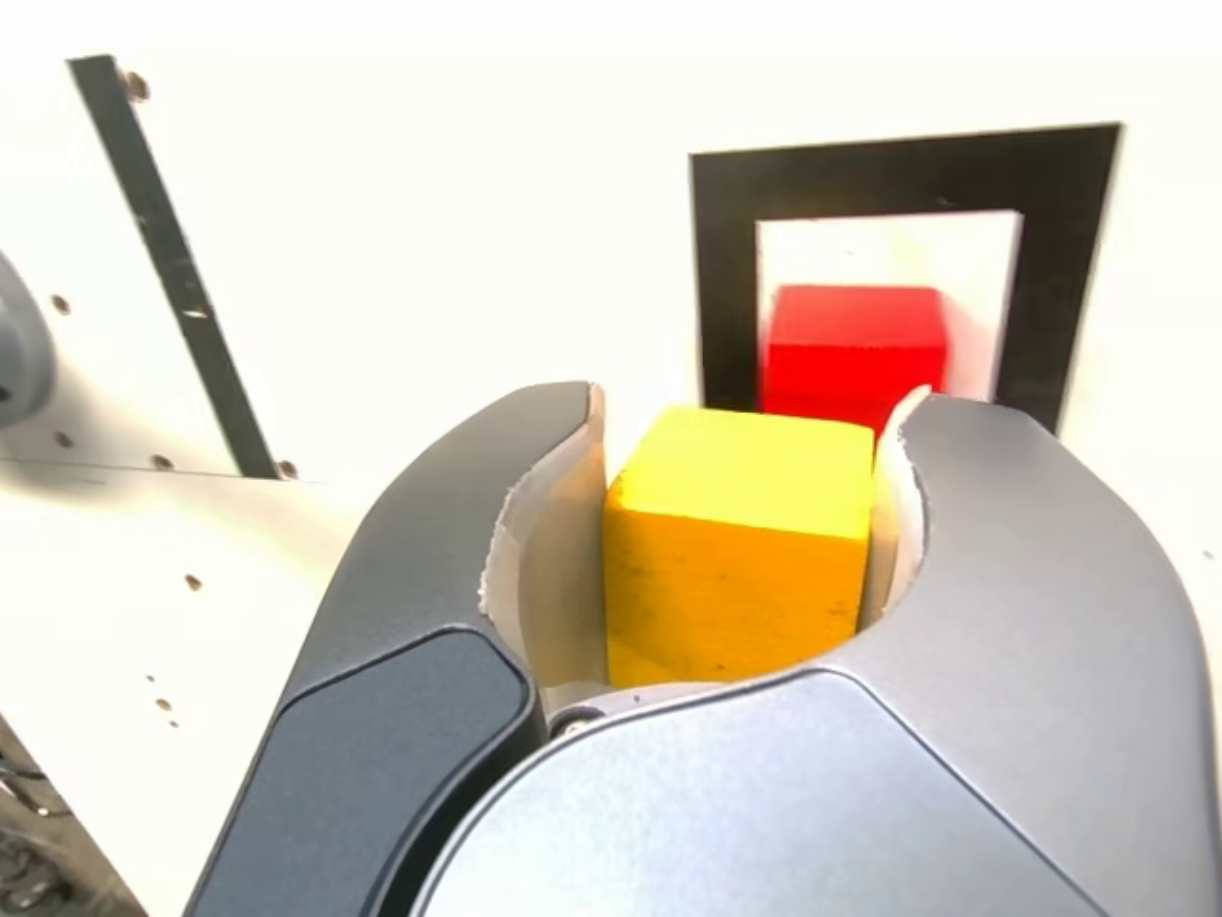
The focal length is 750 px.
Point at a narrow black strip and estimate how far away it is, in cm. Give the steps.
Position in the image: (96, 75)
Endpoints: (89, 57), (264, 477)
Size in pixels = sqrt((264 - 89)^2 + (477 - 57)^2) = 455 px
Actual size: about 14.9 cm
Distance from the camera = focal length * actual size / size in pixels = 750 * 14.9 / 455 = 24.6 cm
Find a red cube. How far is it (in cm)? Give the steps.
Position in the image: (846, 348)
Endpoints: (762, 360), (946, 360)
Size in pixels = 946 - 762 = 184 px
Actual size: about 3.8 cm
Distance from the camera = focal length * actual size / size in pixels = 750 * 3.8 / 184 = 15.5 cm
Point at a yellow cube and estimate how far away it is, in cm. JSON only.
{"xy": [707, 591], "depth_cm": 11.1}
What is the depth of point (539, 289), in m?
0.222
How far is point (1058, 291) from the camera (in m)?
0.183
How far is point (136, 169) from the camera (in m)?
0.240
